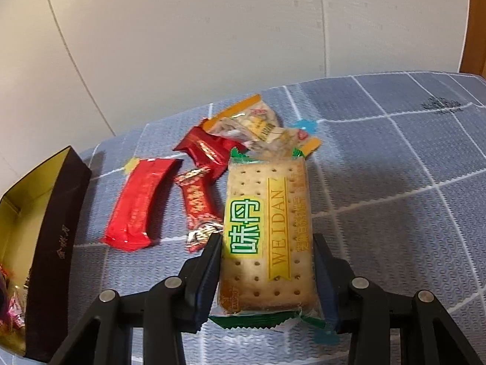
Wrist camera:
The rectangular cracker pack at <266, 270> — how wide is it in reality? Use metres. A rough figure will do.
I'd estimate 0.05 metres.
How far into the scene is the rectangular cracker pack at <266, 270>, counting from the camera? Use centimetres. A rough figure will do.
That's 10 centimetres.
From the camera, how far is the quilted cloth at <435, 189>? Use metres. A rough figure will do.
About 0.16 metres from the camera.
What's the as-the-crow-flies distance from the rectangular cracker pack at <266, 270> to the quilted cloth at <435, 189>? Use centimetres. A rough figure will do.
The distance is about 17 centimetres.
